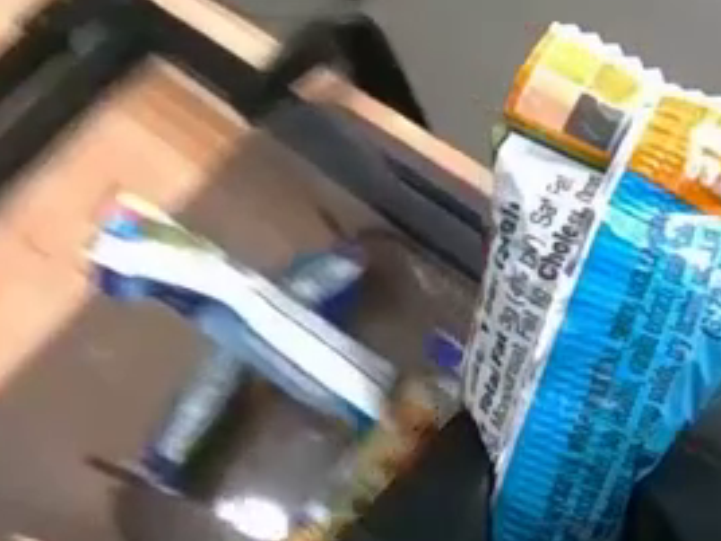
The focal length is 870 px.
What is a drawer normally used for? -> A drawer is normally used for storing things and keeping them out of the way.
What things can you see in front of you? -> I can see a blue and orange snack wrapper up close, more wrapped bars, and an open wooden drawer.
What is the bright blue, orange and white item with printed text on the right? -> It is a packaged snack, seemingly a bar in its wrapper.
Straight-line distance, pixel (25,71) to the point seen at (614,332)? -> 51.3 centimetres
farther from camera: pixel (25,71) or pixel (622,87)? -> pixel (25,71)
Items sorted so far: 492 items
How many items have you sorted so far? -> 492 items
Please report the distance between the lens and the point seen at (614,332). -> 8.0 centimetres
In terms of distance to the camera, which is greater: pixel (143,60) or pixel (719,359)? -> pixel (143,60)
